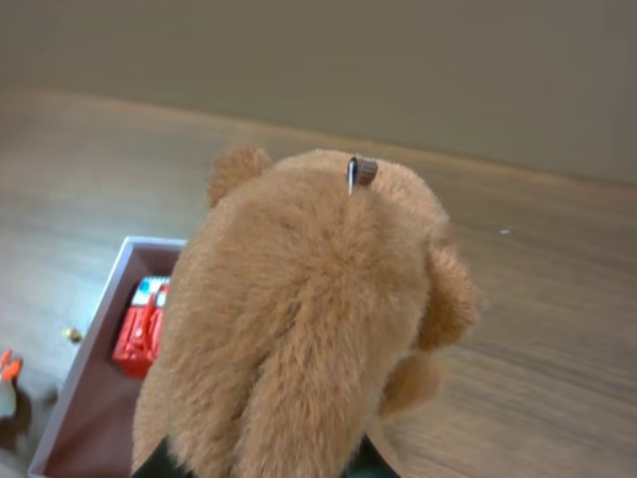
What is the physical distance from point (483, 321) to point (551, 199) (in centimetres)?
17.0

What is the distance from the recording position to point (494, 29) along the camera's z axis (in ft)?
1.276

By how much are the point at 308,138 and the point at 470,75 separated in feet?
0.672

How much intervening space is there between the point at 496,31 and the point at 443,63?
0.054 metres

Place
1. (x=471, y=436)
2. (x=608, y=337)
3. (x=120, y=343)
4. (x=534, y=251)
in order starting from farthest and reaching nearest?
1. (x=534, y=251)
2. (x=608, y=337)
3. (x=471, y=436)
4. (x=120, y=343)

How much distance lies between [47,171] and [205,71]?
25.6cm

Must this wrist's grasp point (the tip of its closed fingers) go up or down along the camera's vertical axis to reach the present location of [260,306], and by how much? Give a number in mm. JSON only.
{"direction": "up", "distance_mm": 23}

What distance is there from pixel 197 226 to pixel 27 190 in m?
0.253

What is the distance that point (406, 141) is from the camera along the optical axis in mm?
527

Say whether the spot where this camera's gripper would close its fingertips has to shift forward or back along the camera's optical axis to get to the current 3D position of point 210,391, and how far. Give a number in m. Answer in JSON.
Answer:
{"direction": "back", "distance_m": 0.029}

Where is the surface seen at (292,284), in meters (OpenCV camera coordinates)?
(-0.005, 0.008, 0.074)

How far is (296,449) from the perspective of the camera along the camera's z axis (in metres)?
0.062

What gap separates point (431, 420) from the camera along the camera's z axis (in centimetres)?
36.0

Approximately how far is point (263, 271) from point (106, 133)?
60.8 cm

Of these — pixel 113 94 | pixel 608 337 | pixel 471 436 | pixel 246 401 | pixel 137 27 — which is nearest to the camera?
pixel 246 401

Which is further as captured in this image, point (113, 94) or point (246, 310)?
point (113, 94)

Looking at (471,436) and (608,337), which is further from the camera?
(608,337)

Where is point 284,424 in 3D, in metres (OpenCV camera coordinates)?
(-0.005, 0.027, 0.063)

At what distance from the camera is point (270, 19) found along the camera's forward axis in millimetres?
439

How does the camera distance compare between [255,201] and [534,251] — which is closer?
[255,201]

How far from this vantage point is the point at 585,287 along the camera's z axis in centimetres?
42.3

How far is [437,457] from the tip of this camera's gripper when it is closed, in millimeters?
303

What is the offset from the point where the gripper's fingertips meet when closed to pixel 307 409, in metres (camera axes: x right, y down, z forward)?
(0.008, -0.009, -0.030)

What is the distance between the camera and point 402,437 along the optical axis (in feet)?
1.160

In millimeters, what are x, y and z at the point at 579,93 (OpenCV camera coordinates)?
(237, -133, 417)

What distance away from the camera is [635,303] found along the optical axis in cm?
41.3

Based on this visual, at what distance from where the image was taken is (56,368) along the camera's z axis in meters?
0.392
